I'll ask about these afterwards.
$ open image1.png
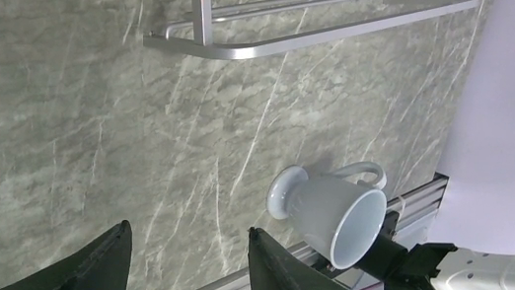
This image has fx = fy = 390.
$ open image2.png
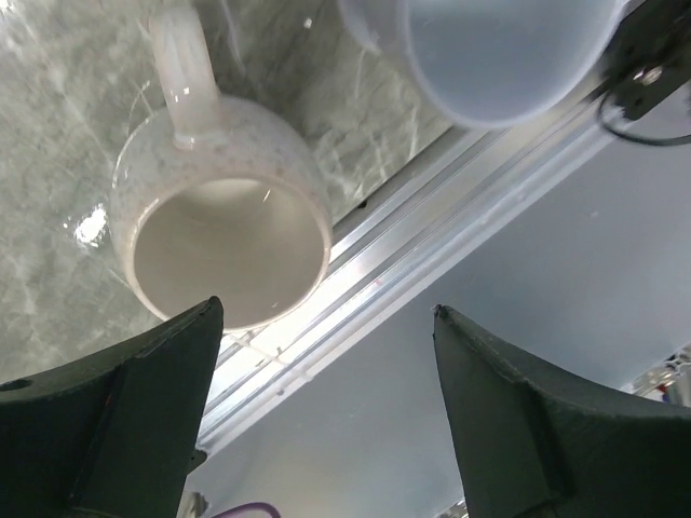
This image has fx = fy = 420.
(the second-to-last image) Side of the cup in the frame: right.
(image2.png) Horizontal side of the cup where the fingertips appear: left
